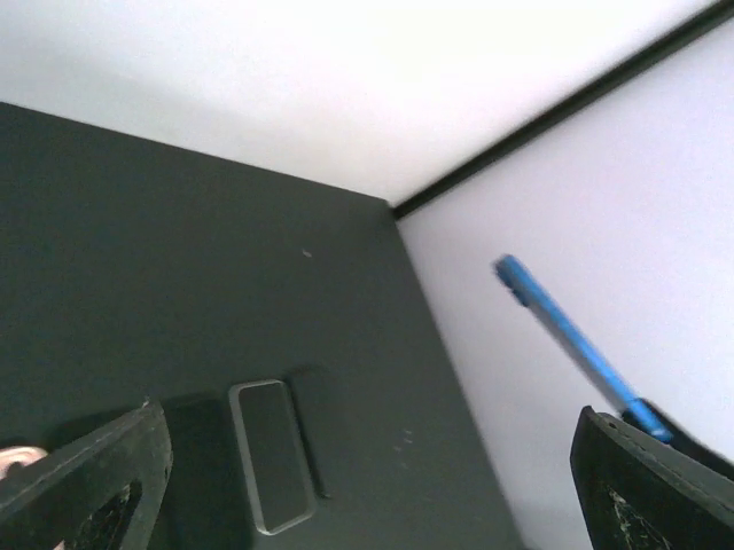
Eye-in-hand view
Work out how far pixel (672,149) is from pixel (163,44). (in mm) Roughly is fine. Approx. 738 millimeters
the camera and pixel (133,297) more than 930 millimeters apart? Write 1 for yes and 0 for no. 0
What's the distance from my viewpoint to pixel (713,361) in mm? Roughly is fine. Approx. 682 millimeters
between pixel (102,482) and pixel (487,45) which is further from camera Pixel (487,45)
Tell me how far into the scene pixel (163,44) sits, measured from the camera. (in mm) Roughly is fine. Approx. 420 millimeters
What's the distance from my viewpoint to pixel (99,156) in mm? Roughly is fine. Approx. 469 millimeters
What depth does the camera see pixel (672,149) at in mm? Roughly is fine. Approx. 712 millimeters
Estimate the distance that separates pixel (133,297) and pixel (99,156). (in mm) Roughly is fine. Approx. 160 millimeters
